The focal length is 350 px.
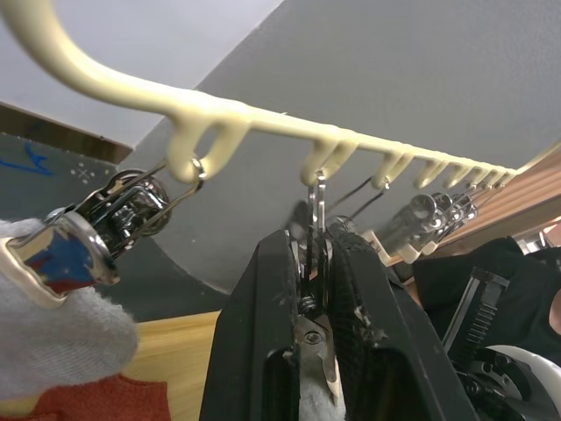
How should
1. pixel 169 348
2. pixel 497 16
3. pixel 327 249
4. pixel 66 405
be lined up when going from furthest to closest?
pixel 497 16
pixel 169 348
pixel 66 405
pixel 327 249

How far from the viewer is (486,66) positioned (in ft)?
2.076

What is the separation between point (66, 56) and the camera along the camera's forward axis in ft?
0.237

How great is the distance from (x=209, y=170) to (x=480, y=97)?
2.399 ft

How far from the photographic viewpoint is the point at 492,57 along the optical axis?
62.4 cm

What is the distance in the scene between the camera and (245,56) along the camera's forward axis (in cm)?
88.4

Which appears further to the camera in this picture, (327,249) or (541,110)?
(541,110)

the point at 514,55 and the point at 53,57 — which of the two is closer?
the point at 53,57

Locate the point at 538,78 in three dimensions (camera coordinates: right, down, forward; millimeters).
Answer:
(473, -236, 616)

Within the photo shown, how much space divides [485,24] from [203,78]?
687mm

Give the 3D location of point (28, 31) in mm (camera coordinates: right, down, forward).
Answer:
(-51, -36, 70)

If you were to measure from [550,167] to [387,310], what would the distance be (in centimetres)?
39.4

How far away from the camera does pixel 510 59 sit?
2.027ft

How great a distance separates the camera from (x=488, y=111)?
2.170ft

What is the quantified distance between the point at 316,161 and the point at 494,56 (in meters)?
0.704

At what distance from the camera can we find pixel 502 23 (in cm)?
60.7

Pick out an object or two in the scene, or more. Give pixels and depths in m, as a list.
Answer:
- silver clip [314,337]: 0.100 m

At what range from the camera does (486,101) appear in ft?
2.154
